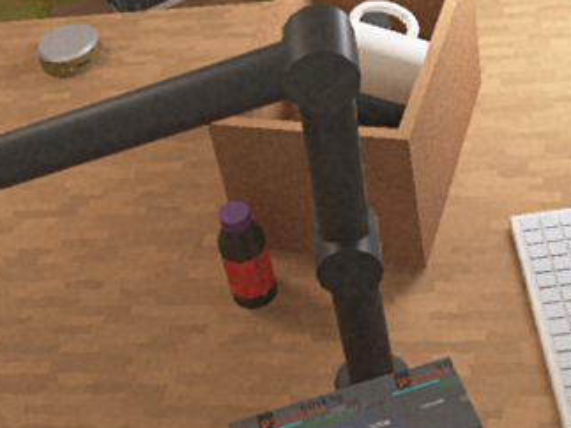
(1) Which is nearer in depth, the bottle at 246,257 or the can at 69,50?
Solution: The bottle.
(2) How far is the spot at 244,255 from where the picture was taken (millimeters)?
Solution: 1099 mm.
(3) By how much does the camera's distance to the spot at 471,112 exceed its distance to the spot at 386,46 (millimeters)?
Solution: 186 mm.
